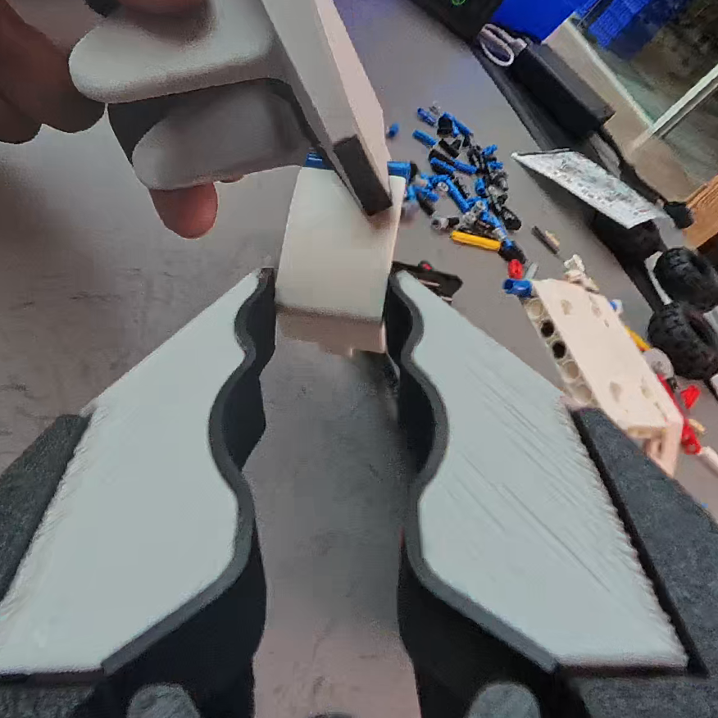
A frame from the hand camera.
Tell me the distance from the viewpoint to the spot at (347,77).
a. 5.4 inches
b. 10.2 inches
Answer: a
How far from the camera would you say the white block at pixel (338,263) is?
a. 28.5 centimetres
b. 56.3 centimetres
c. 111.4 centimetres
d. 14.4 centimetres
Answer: d
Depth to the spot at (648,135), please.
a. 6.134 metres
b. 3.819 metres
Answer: b
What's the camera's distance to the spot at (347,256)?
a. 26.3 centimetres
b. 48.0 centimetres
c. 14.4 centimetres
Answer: c
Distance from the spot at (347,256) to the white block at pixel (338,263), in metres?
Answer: 0.003 metres.
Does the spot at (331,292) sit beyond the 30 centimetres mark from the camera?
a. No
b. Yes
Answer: a
